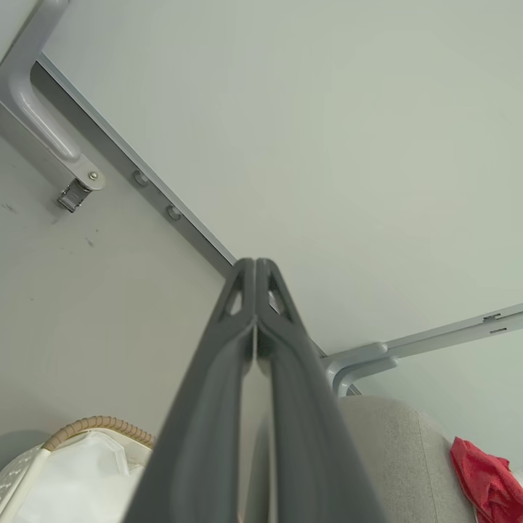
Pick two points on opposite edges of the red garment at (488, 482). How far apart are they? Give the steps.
Actual size ≈ 7.4 cm
Edge pixels: (465, 494), (510, 472)
Size in pixels = √((510 - 465)² + (494 - 472)²) = 50 px
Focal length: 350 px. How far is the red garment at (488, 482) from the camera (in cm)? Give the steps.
Depth = focal length × actual size / size in pixels = 350 × 7.4 / 50 = 51.8 cm
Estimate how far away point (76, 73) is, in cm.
60.0
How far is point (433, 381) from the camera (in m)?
0.963
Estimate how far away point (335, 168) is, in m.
0.628
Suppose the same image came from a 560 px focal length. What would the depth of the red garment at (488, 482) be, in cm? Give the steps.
Depth = focal length × actual size / size in pixels = 560 × 7.4 / 50 = 82.9 cm
